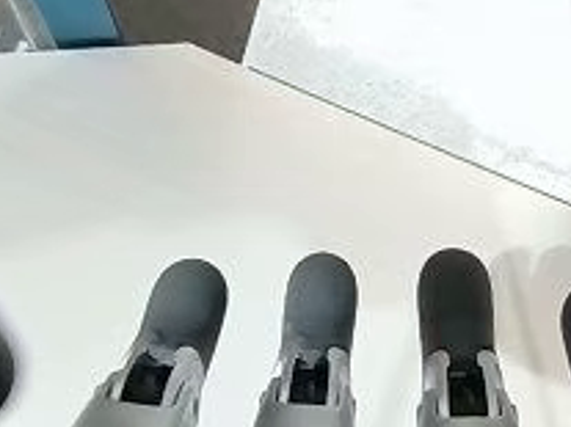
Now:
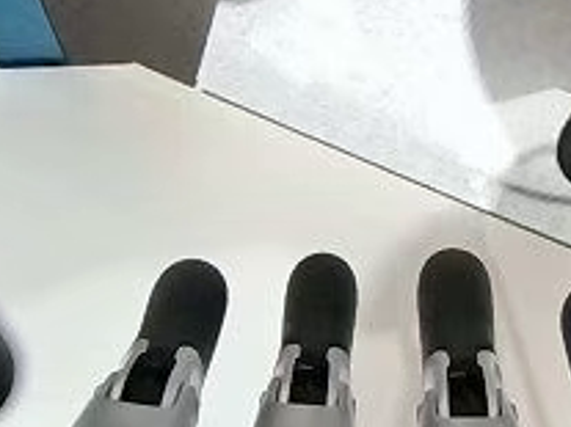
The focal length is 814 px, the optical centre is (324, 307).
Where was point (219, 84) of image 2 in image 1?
[266, 61]
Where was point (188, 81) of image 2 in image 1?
[236, 59]
